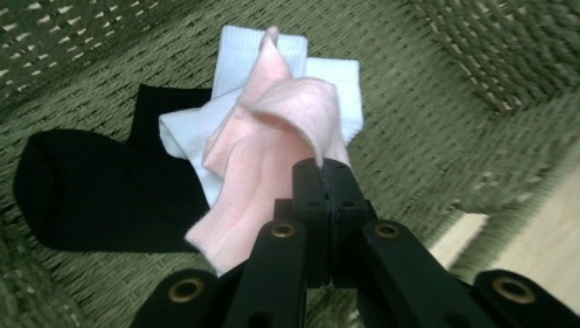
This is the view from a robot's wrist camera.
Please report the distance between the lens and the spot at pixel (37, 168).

About 7.3 in from the camera.

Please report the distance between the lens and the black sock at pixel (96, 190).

About 7.6 in from the camera.

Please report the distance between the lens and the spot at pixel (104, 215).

About 7.7 in from the camera.

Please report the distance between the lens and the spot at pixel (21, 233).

About 7.6 in from the camera.

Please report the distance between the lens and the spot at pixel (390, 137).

About 10.4 in from the camera.

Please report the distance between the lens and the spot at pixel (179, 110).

About 8.6 in from the camera.

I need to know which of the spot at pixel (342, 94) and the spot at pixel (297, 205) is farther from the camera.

The more distant is the spot at pixel (342, 94).

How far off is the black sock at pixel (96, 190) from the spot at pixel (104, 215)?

They're about 0.7 in apart.

